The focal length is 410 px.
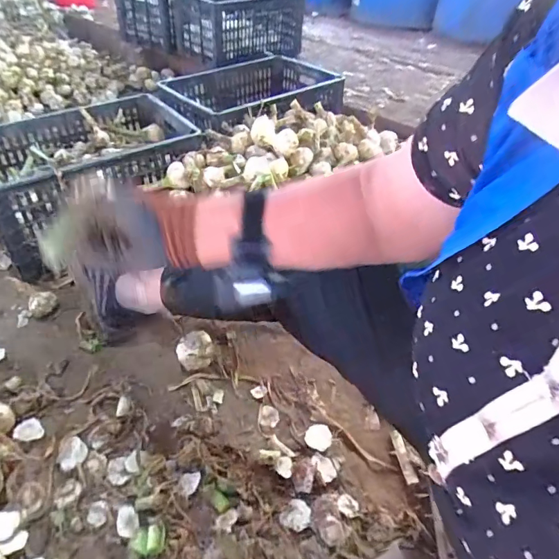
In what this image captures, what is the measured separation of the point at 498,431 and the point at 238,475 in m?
0.434

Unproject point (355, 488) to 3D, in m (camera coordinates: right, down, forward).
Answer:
(0.099, 0.276, 0.565)

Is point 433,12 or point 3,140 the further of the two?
point 433,12

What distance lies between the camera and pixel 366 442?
62.3 cm

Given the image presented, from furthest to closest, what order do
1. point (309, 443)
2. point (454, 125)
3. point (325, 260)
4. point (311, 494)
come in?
point (309, 443), point (311, 494), point (325, 260), point (454, 125)

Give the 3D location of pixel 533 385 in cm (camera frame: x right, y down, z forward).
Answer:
(10.3, 4.3, 17.6)

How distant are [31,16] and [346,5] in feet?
5.664

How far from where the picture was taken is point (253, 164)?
31.33 inches

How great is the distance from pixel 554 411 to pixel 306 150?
788 millimetres

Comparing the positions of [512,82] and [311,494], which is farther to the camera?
[311,494]

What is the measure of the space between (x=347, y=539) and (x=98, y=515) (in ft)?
1.016

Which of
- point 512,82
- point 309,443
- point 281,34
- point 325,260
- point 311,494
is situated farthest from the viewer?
point 281,34

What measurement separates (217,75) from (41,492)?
3.579ft

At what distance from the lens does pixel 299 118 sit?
3.191ft

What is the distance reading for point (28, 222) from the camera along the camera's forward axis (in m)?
0.761

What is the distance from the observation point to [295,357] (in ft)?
2.405

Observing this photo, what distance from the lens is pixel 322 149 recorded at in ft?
3.030

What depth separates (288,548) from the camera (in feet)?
1.636

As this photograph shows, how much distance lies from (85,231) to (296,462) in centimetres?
40.9

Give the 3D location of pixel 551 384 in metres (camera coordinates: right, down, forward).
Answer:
(0.105, 0.041, 0.169)

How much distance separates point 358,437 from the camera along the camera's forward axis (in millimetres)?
629

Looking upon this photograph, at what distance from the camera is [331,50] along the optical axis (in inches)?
70.42
